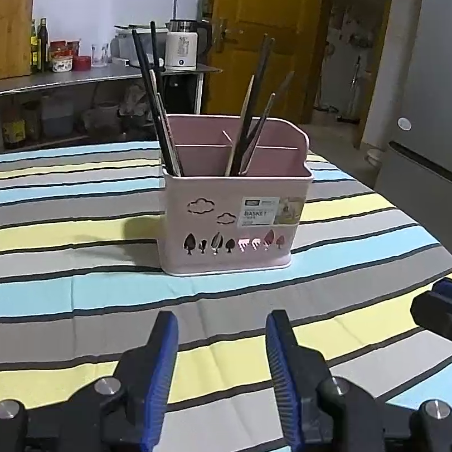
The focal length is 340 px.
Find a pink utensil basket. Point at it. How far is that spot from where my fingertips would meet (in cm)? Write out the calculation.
Where the fingertips would meet: at (219, 321), depth ≈ 13.1 cm
Pink utensil basket: at (223, 222), depth ≈ 32.6 cm
Forward = object depth − fingertip depth = 32.6 − 13.1 = 19.5 cm
Right of the fingertips ≈ 0.3 cm
Down from the fingertips ≈ -4.4 cm
Total distance = √(forward² + right² + down²) = √(19.5² + 0.3² + (-4.4)²) = 20.0 cm
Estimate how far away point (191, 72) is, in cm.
138.6
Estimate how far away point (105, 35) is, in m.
1.459
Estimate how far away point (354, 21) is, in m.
3.223
